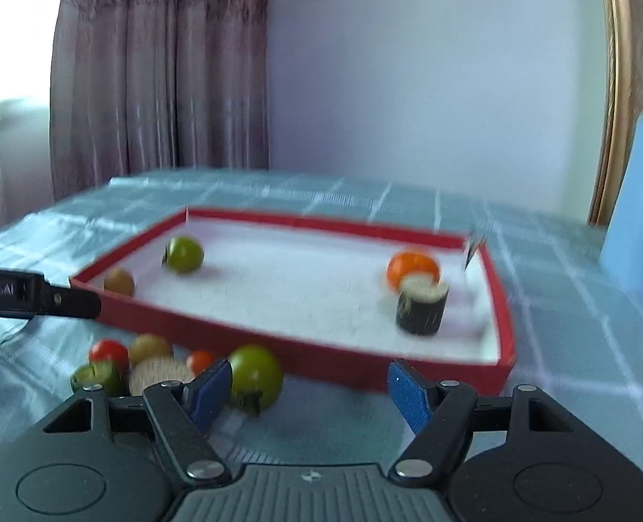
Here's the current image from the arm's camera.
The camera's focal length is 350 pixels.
(1) Locate a big green tomato and estimate the distance from the camera (cm).
Solution: (255, 382), 16.8 cm
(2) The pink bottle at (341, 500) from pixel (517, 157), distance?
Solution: I can't find the pink bottle in this picture.
(3) I need to know if the brown fruit at (118, 281) is closer than 60 cm to the camera. Return a boolean.
Solution: True
(4) i need the depth for pixel (381, 399)
Solution: 19.3 cm
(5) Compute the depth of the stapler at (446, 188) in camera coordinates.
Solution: I don't see the stapler anywhere in the frame.
(6) At what distance from the camera does the orange fruit at (412, 264) appear?
Solution: 28.3 cm
(7) Who's farther from the camera here, pixel (80, 183) or pixel (320, 391)?
Solution: Pixel (80, 183)
